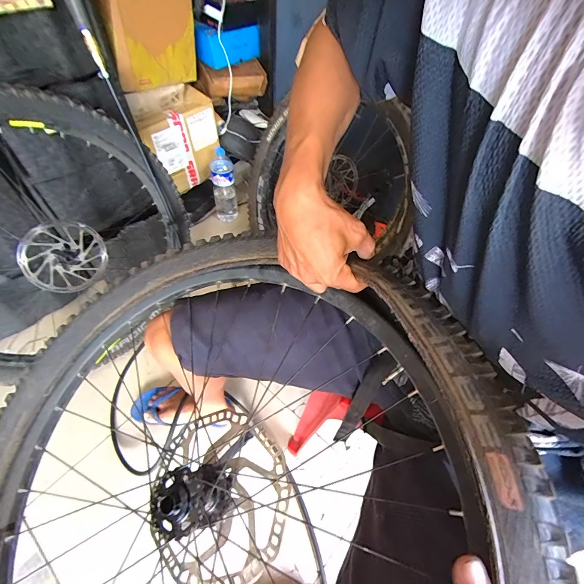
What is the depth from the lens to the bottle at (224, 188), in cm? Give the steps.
Opposite edges: (219, 146), (228, 222)
True span parallel to the image plane ≈ 31.5 cm
Span in pixels = sqrt((228 - 219)^2 + (222 - 146)^2) = 77 px
Focal length ≈ 320 px
Depth = focal length * true span / span in pixels = 320 * 31.5 / 77 = 130.9 cm
